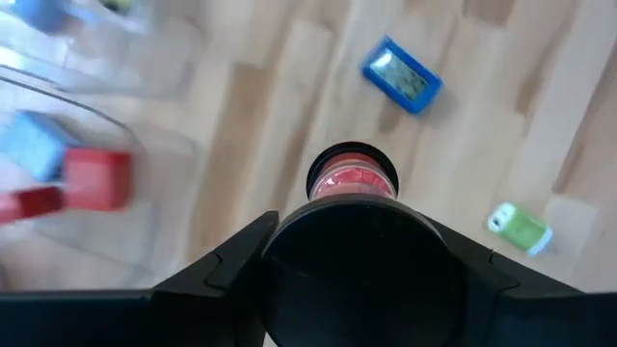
> If the camera were centred on the red charger block at pixel (97,168) and should pan to centre the blue clock at pixel (392,70), which pan direction would be an error, left or right?
left
> To set a block down between the red charger block at pixel (97,168) and the blue clock at pixel (392,70) in the image, which side of the blue clock at pixel (392,70) should it go on, left or right?
left
